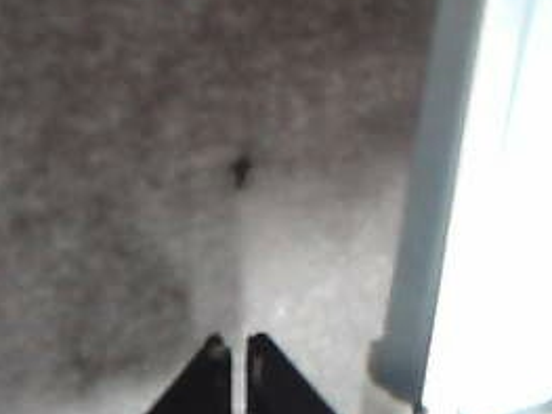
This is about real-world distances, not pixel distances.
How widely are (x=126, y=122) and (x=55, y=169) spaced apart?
1.0 centimetres

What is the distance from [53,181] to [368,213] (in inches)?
2.05

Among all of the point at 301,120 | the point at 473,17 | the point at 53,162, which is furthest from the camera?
the point at 301,120

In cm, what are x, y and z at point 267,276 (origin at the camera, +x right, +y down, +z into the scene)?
(-0.1, 1.0, 13.7)

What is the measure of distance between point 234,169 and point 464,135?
1.80 inches

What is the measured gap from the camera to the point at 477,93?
8.7 centimetres

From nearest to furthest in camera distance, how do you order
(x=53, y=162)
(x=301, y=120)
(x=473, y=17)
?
(x=473, y=17) < (x=53, y=162) < (x=301, y=120)

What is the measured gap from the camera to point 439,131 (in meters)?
0.090

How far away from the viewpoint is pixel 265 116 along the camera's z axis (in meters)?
0.128

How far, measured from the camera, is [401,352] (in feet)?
0.315

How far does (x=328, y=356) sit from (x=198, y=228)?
3.6 cm

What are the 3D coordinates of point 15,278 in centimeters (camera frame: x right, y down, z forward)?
(-3.1, 0.8, 11.3)

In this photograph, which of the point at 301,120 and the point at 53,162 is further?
the point at 301,120

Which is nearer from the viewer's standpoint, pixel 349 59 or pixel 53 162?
pixel 53 162

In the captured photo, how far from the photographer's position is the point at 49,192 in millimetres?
112

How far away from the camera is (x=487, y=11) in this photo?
85mm

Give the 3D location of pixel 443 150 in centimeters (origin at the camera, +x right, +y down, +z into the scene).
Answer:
(1.6, -0.5, 8.9)

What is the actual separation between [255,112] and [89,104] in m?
0.024

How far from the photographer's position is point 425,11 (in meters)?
0.139

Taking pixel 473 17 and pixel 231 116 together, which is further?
pixel 231 116

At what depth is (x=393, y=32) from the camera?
0.136 metres

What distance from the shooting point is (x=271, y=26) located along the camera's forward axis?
0.405ft

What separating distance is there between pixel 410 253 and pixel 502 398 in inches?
0.79
